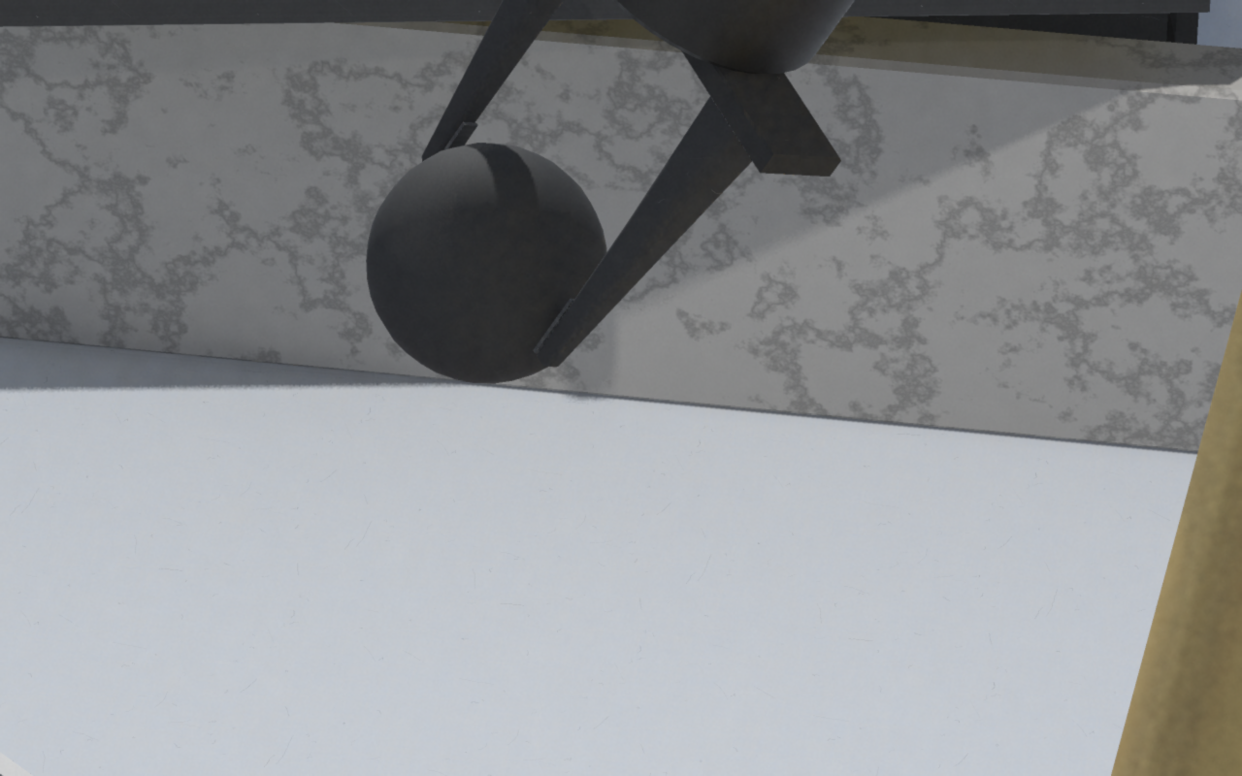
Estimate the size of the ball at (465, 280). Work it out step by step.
Actual size ≈ 5.6 cm
Edge pixels: (423, 365), (532, 152)
Size in pixels = sqrt((532 - 423)^2 + (365 - 152)^2) = 239 px
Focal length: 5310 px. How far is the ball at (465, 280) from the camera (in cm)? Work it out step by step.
Depth = focal length * actual size / size in pixels = 5310 * 5.6 / 239 = 124.4 cm
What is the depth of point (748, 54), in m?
1.17
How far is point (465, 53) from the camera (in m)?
3.03
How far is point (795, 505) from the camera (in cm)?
306.8
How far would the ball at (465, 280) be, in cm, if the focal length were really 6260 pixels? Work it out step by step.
Depth = focal length * actual size / size in pixels = 6260 * 5.6 / 239 = 146.7 cm
